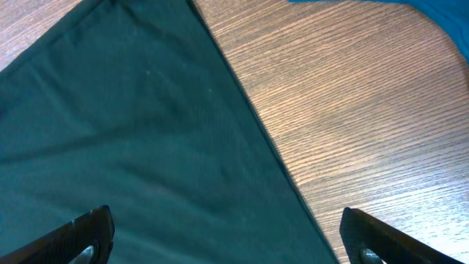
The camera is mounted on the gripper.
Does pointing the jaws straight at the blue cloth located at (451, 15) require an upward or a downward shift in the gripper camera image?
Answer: Up.
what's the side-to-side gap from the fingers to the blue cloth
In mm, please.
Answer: 166 millimetres to the right.
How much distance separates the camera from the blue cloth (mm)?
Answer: 180 millimetres.
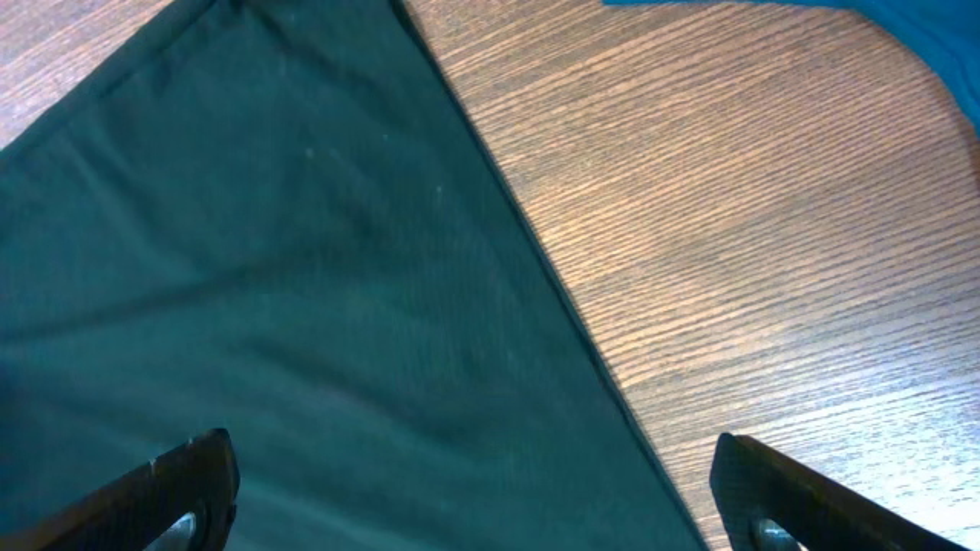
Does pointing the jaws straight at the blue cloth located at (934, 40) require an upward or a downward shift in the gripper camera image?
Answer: Up.
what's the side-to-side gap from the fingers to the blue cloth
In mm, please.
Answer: 165 millimetres to the right.
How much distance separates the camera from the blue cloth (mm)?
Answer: 182 millimetres.
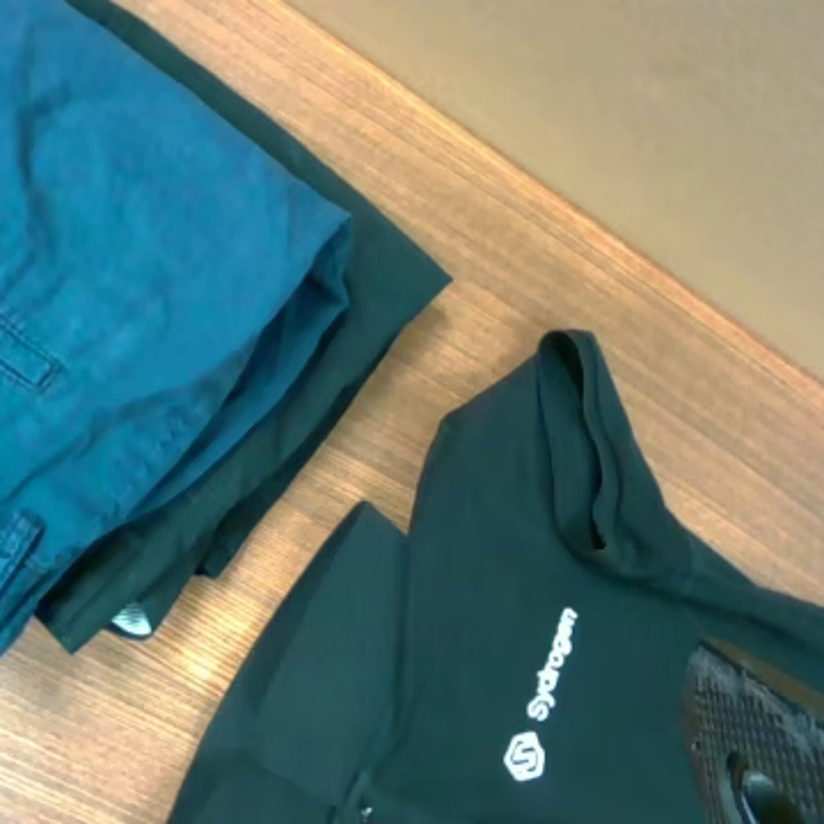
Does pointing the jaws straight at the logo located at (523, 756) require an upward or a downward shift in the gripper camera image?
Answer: Down.
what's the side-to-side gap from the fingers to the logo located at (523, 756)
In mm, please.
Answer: 103 millimetres to the right.
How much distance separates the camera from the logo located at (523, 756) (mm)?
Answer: 392 millimetres.
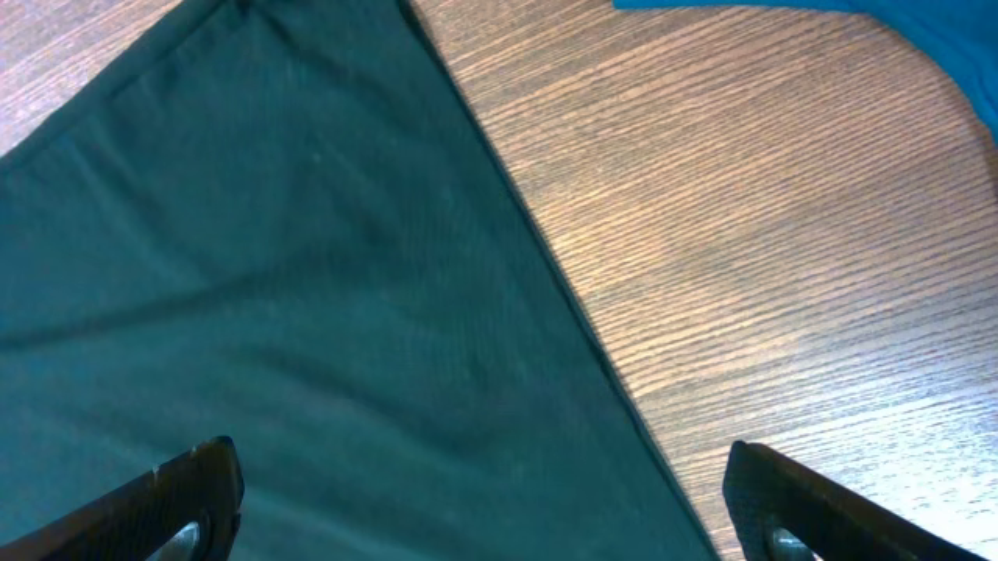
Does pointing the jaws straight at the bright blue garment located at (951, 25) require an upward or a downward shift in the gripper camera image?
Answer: Up.
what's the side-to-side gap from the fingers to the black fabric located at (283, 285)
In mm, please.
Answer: 107 millimetres to the left.
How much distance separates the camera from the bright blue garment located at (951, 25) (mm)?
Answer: 181 millimetres.
